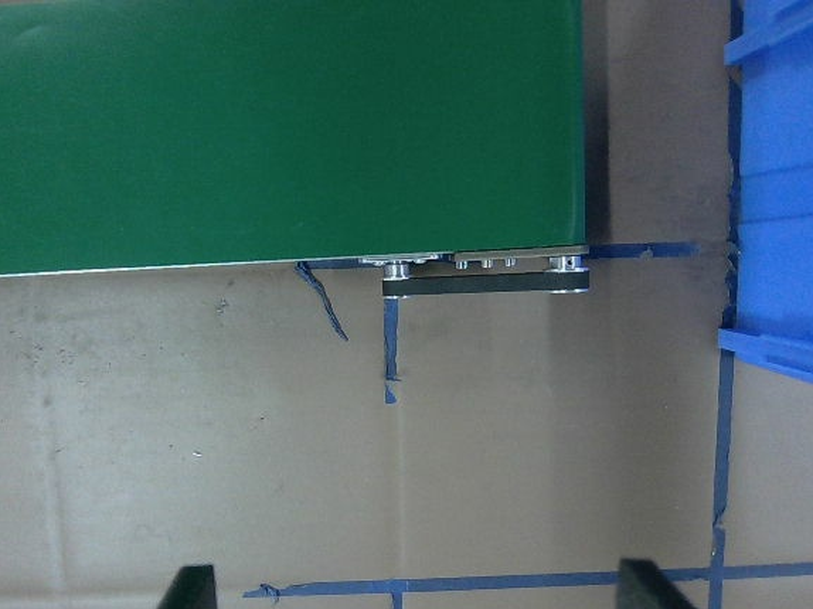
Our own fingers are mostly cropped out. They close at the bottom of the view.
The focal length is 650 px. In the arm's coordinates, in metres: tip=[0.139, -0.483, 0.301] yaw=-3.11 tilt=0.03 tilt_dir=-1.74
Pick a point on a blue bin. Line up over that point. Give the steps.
Blue bin: at (772, 336)
Going straight down, the gripper lands at: (381, 393)
Gap right in the picture ≈ 0.239 m
Gap up in the picture ≈ 0.039 m
Picture right, in the arm's axes = (cos(yaw), sin(yaw)) = (cos(-3.11), sin(-3.11)) = (-1.000, -0.032)
Picture up, in the arm's axes = (-sin(yaw), cos(yaw)) = (0.032, -1.000)
Move = gap right × picture right + gap up × picture up = 0.239 × (-1.000, -0.032) + 0.039 × (0.032, -1.000) = (-0.238, -0.047) m
Target = tip + move = (0.139, -0.483) + (-0.238, -0.047) = (-0.099, -0.530) m
Length of the move = √((-0.238)² + (-0.047)²) = 0.243 m
Already lined up (within 0.02 m)? 0.243 ≥ 0.02, so no
